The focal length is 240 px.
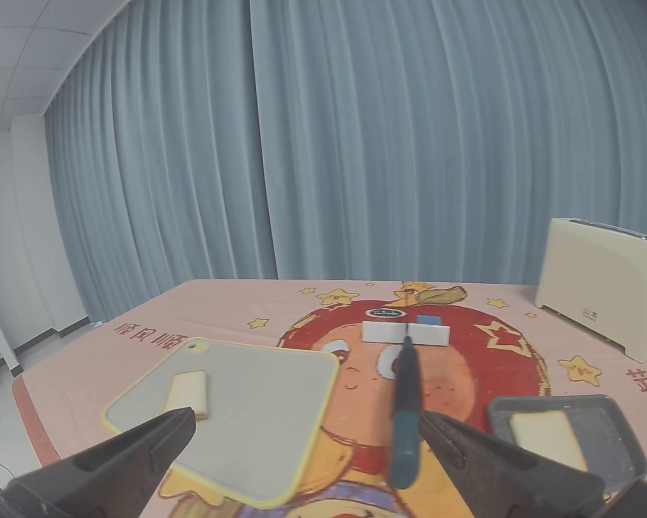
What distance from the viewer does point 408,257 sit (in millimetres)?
984

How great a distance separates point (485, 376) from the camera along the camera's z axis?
0.22 meters

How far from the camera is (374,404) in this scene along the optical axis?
0.21m

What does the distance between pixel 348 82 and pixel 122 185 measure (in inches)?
64.80

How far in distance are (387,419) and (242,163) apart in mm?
1154

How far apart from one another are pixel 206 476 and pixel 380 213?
3.212 ft

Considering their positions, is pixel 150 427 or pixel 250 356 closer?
pixel 150 427

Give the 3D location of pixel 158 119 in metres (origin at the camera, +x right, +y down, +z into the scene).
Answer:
(-0.955, -0.870, 1.161)

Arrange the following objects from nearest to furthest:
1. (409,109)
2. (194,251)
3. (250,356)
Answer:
(250,356) < (409,109) < (194,251)

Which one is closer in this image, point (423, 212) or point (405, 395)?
point (405, 395)

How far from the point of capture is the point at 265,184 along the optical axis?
104.9cm

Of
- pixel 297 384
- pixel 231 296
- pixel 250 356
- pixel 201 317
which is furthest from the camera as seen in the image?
pixel 231 296

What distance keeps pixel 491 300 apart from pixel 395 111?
80.1 cm

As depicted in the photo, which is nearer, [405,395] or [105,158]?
[405,395]

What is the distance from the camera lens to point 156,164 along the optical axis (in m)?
1.28

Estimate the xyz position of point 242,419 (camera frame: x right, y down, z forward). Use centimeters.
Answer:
(-7.8, 15.5, 19.3)

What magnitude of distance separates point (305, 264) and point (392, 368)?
0.91 metres

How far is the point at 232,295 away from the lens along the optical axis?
54.2 cm

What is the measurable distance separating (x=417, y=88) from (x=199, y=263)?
142.9 cm

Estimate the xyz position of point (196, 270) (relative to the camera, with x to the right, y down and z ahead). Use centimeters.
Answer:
(-79.5, 5.7, 138.8)

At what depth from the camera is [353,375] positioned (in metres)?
0.25

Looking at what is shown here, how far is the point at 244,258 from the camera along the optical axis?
1.22 m

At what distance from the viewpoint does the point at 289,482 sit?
0.428ft
